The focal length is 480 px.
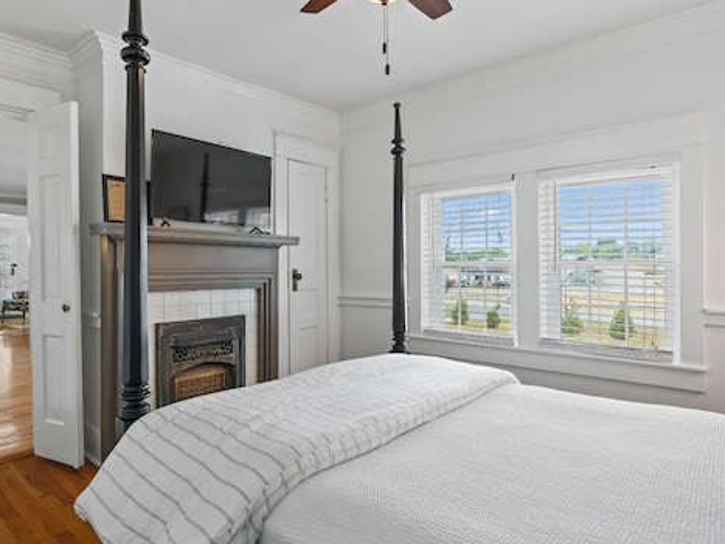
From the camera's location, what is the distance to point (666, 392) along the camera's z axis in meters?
2.92

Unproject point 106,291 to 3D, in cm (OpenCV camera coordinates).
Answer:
(-150, 11, 275)

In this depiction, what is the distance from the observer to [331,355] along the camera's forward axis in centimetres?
443

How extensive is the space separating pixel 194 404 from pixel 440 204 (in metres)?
2.77

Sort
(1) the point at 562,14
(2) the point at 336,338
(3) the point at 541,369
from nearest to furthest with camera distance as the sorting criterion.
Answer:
(1) the point at 562,14 → (3) the point at 541,369 → (2) the point at 336,338

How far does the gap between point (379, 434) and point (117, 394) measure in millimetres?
2011

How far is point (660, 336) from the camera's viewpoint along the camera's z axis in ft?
9.68

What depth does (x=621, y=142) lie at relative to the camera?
3.01 meters

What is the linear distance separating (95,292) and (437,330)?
246cm

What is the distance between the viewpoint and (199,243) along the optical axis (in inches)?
123

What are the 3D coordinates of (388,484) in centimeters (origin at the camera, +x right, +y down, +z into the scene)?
(6, 49, 112)

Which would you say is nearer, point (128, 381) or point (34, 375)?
point (128, 381)

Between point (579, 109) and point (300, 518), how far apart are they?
10.0 ft

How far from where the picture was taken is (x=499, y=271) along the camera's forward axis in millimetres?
3567

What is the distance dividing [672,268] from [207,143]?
3026 millimetres

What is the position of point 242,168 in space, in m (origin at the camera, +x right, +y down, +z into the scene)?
(-0.90, -0.77, 3.56)

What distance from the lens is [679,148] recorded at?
9.28 feet

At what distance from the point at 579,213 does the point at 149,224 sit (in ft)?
9.06

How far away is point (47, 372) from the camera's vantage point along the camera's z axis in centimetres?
295

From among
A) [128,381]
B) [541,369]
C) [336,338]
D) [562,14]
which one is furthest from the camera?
[336,338]

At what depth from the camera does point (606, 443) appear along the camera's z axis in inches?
55.6

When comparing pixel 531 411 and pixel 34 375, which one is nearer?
pixel 531 411

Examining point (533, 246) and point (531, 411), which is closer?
point (531, 411)
